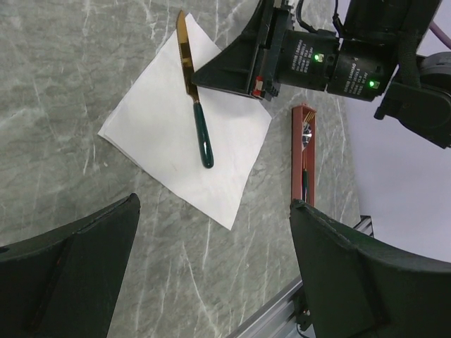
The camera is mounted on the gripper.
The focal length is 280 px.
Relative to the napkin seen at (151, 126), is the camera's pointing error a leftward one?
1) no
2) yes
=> 1
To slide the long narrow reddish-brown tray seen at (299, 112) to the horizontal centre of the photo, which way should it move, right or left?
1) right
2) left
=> 2
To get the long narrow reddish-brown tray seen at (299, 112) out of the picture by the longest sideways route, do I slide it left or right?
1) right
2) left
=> 2
